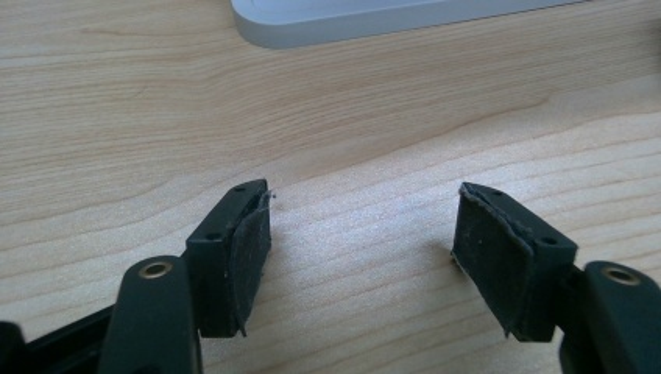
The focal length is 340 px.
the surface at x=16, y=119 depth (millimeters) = 132
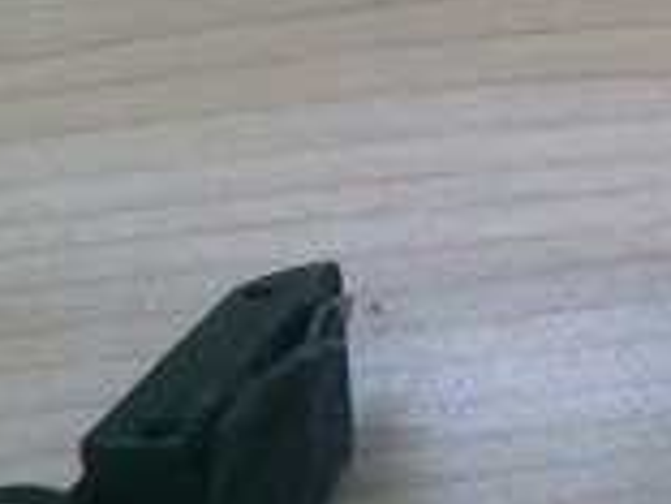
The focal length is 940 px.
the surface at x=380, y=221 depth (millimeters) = 126
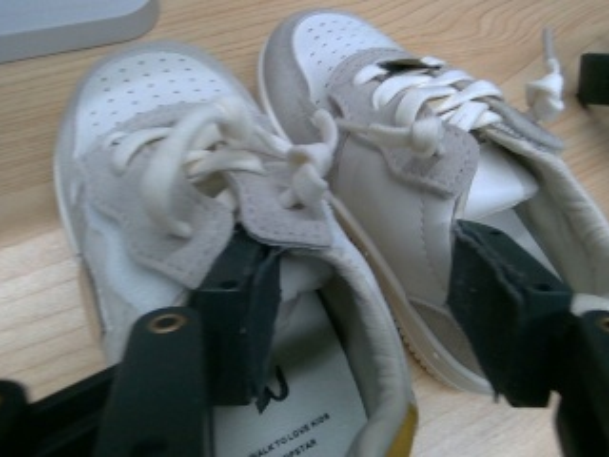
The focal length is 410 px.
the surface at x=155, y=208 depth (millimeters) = 78
